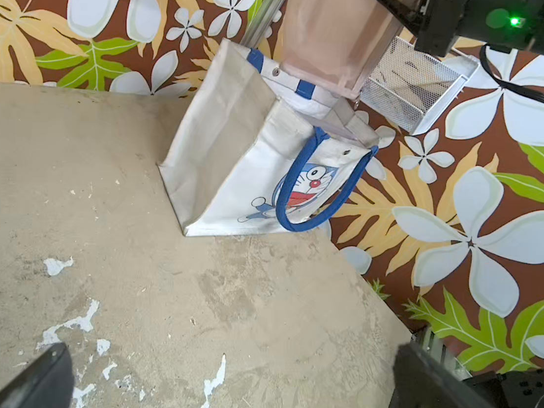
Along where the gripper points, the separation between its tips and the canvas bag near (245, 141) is 35.2 cm.
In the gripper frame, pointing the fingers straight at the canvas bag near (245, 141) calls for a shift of 1.4 cm right and 7.3 cm down.
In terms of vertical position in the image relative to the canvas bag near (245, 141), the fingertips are further down.
